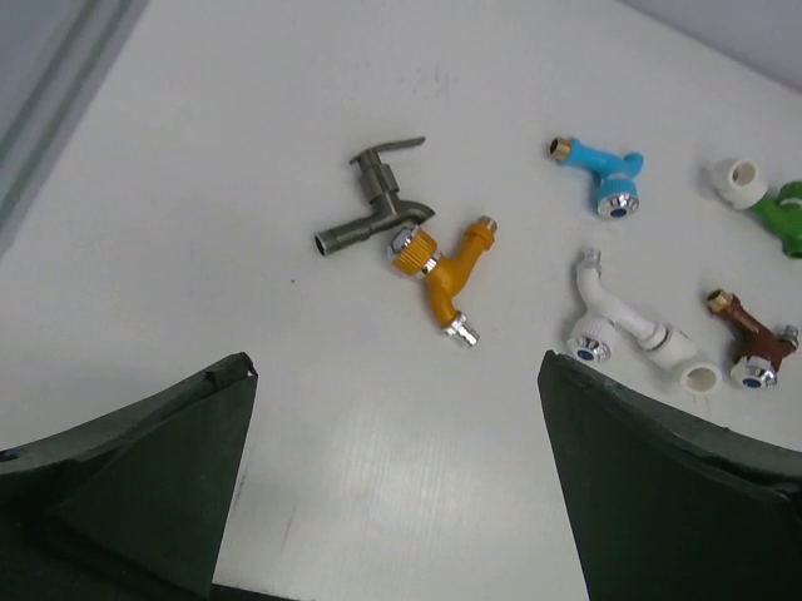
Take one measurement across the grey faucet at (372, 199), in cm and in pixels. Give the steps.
True size ~ 7.2 cm
Edges: (357, 154), (383, 230)
Size in pixels = sqrt((383 - 357)**2 + (230 - 154)**2) = 80 px
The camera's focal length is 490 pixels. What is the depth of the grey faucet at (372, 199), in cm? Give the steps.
Distance = focal length * true size / size in pixels = 490 * 7.2 / 80 = 44.1 cm
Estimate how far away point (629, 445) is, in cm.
9.2
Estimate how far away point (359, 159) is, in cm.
42.2
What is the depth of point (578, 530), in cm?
11.9
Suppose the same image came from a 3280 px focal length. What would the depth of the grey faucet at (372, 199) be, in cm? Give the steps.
Distance = focal length * true size / size in pixels = 3280 * 7.2 / 80 = 295.2 cm
